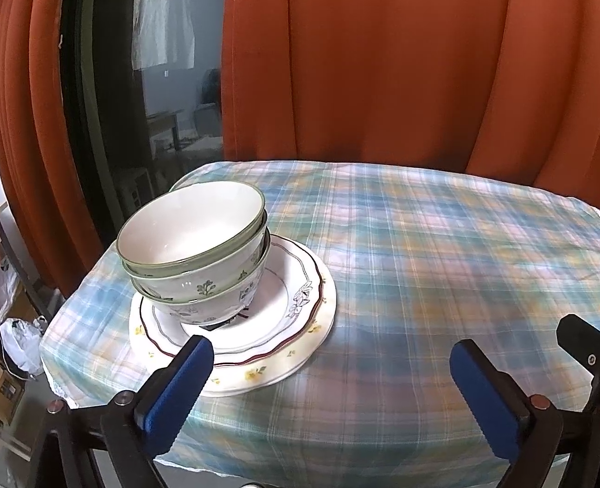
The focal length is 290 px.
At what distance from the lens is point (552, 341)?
0.226m

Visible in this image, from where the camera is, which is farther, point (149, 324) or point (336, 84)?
point (336, 84)

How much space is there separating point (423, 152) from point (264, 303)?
557mm

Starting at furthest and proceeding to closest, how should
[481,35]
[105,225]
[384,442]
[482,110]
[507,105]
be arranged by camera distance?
[105,225] → [482,110] → [507,105] → [481,35] → [384,442]

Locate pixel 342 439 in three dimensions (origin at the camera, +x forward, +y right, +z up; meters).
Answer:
(0.182, 0.030, -0.151)

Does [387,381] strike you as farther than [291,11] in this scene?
No

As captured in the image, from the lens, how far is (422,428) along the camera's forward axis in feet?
0.590

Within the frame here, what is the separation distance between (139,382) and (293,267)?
19.7 cm

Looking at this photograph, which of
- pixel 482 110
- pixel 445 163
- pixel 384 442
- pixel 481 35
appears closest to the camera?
pixel 384 442

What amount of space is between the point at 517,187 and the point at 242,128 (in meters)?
0.729

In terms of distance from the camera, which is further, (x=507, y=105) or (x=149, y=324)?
(x=507, y=105)

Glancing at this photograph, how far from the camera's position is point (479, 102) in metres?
0.513

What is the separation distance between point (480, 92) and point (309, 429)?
715 mm

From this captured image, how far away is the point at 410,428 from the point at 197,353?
0.186m

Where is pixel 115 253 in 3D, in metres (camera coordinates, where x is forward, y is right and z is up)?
(0.378, -0.290, -0.011)

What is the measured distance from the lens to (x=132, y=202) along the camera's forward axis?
1438 mm

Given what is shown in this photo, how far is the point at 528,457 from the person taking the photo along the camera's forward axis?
0.036 meters

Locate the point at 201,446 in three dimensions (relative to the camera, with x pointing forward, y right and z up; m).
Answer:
(0.211, -0.101, -0.190)

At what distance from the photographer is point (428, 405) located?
197 mm

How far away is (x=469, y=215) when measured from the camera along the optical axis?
472 millimetres

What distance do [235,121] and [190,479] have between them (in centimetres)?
108.4

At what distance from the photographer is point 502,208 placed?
500mm

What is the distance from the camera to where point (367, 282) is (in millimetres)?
330
